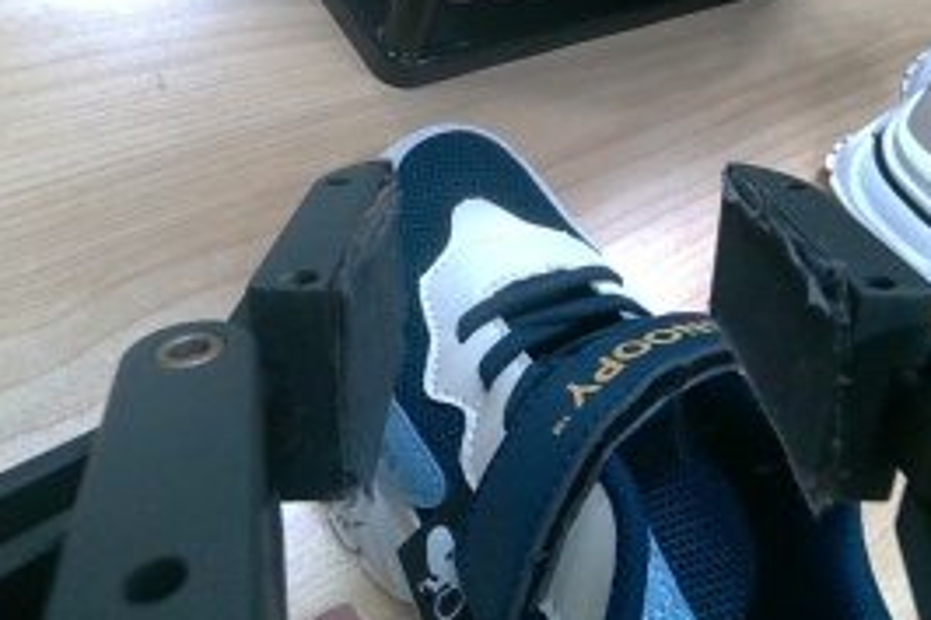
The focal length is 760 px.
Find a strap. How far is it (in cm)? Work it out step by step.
Position in the image: (600, 390)
Endpoints: (464, 577), (686, 316)
Apparent size = √((686 − 464)² + (577 − 316)²) = 343 px
Real size ≈ 6.4 cm
Depth = focal length × real size ÷ apparent size = 760 × 6.4 ÷ 343 = 14.2 cm
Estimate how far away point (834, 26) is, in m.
0.41
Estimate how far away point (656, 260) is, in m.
0.28
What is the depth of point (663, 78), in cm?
33.7
